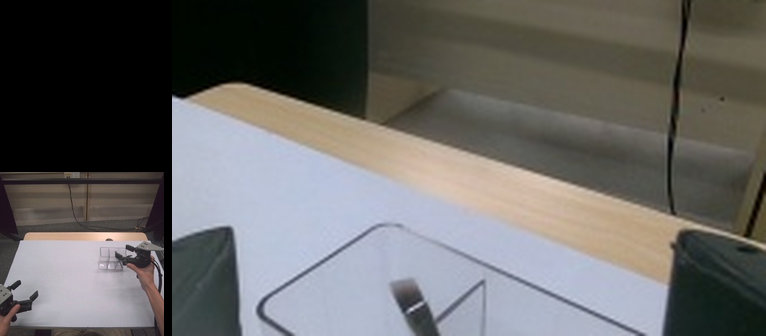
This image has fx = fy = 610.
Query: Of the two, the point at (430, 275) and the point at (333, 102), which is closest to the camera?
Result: point at (430, 275)
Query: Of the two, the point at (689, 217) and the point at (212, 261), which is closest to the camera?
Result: point at (212, 261)
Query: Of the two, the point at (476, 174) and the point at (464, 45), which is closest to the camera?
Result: point at (476, 174)
